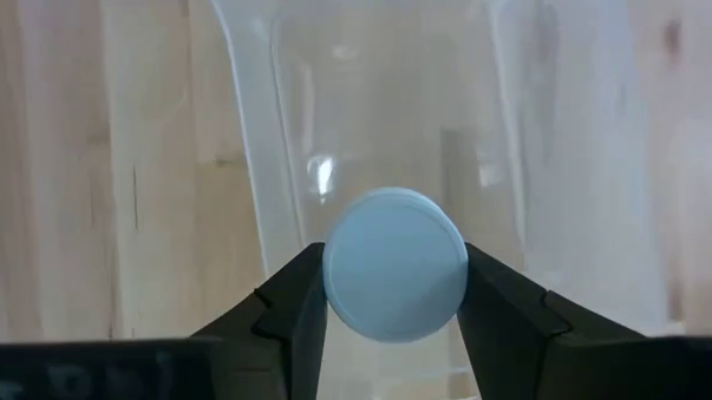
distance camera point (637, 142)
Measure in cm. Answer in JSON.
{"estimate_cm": 20.0}
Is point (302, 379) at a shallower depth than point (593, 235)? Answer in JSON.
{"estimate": true}
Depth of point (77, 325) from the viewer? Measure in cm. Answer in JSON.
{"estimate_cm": 20.6}
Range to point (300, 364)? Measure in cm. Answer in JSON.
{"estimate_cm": 7.0}
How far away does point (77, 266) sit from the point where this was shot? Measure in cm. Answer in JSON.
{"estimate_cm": 20.5}
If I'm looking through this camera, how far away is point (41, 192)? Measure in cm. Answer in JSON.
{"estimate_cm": 20.3}
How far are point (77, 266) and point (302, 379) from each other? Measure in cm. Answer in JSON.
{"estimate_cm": 19.1}
